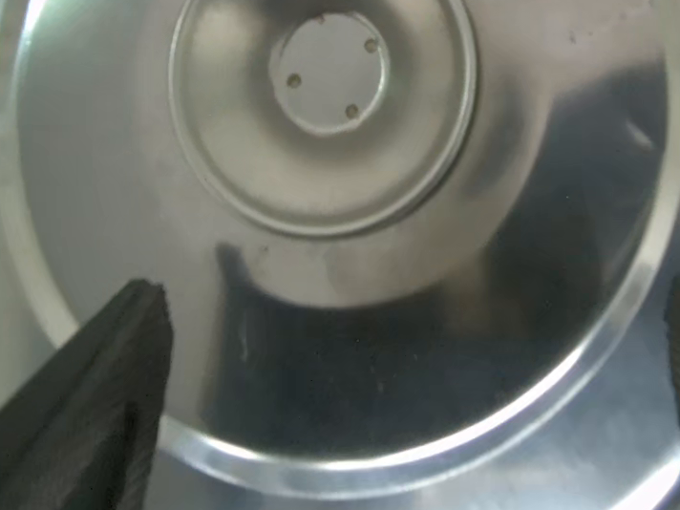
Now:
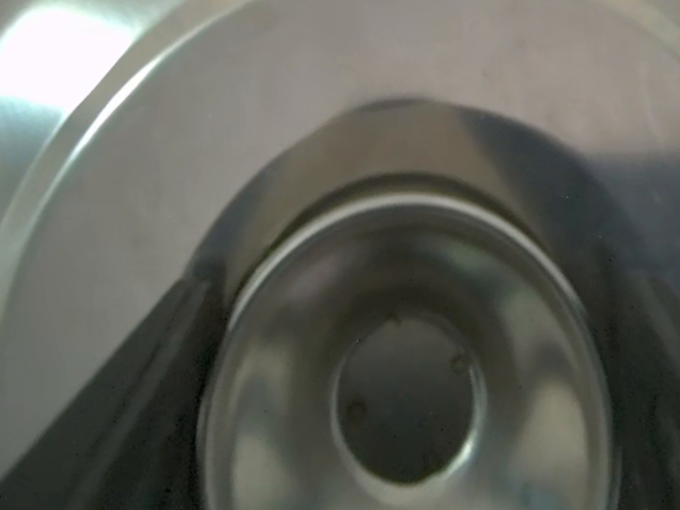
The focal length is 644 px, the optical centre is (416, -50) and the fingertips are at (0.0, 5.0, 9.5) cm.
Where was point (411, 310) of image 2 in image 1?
[330, 9]
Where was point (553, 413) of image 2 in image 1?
[434, 60]
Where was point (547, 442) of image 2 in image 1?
[430, 80]
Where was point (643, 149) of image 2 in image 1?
out of view
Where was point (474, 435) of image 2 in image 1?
[380, 89]
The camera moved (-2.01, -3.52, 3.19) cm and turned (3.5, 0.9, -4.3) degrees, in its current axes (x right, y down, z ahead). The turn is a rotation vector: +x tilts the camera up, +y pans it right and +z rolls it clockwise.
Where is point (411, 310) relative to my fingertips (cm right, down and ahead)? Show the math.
In image 1: (330, 9)
Lens distortion: small
Corrected for the turn = (330, 9) rotated by (-3.5, -0.9, 4.3) degrees = (313, 42)
Shift in y = 42 - 310 = -268 px
Pixels from centre = 42 - (-50) = 92 px
Depth = (focal length · move down - pixels from centre · move ahead) / shift = (644 · (-3.52) - 92 · 3.19) / (-268) = (-2266.88 - 293.48) / (-268) = -2560.36 / (-268) = 9.6 cm
Right of the camera ≈ -0.1 cm
Down from the camera ≈ 5.0 cm
From the fingertips = (right, down, depth) - fingertips = (-0.1, 5.0, 9.6) - (0.0, 5.0, 9.5) = (-0.1, 0.0, 0.1) cm
Would closing now pinch that exact spot? yes
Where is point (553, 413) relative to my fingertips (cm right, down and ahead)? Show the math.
In image 1: (434, 60)
Lens distortion: small
Corrected for the turn = (434, 60) rotated by (-3.5, -0.9, 4.3) degrees = (414, 102)
Shift in y = 102 - 413 = -311 px
Pixels from centre = 102 - (-50) = 152 px
Depth = (focal length · move down - pixels from centre · move ahead) / shift = (644 · (-3.52) - 152 · 3.19) / (-311) = (-2266.88 - 484.88) / (-311) = -2751.76 / (-311) = 8.8 cm
Right of the camera ≈ 1.9 cm
Down from the camera ≈ 6.0 cm
From the fingertips = (right, down, depth) - fingertips = (1.9, 6.0, 8.8) - (0.0, 5.0, 9.5) = (1.9, 1.0, -0.7) cm
Would closing now pinch that exact spot? yes
